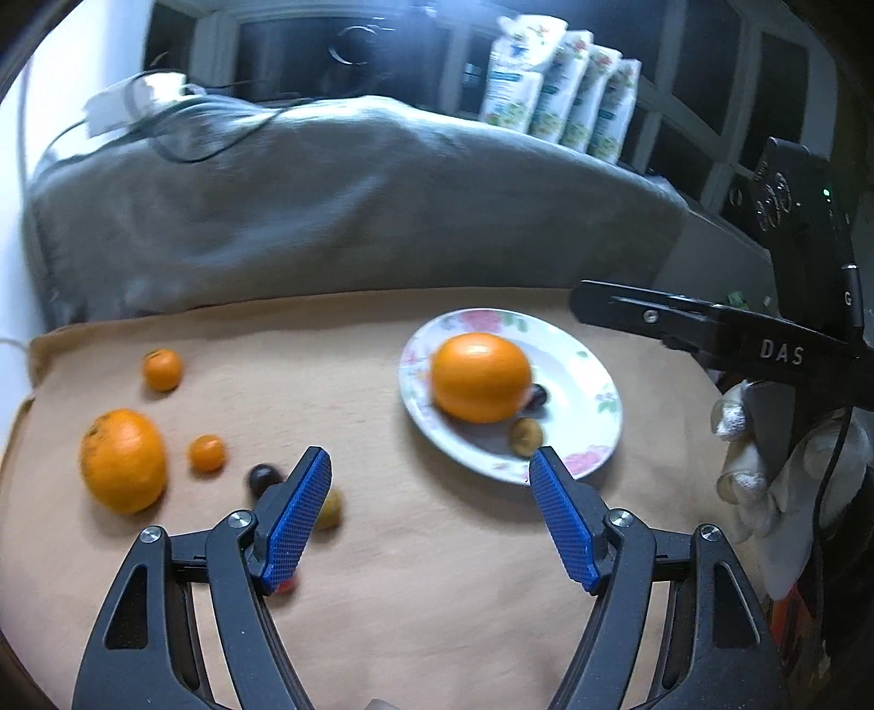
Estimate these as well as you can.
Query: How wide do my fingers need to spread to hold the smooth fruit at (480, 373)? Round it. Spell it out.
Result: three inches
Query: The smooth fruit at (480, 373) and the grey blanket-covered cushion: which is further from the camera?
Result: the grey blanket-covered cushion
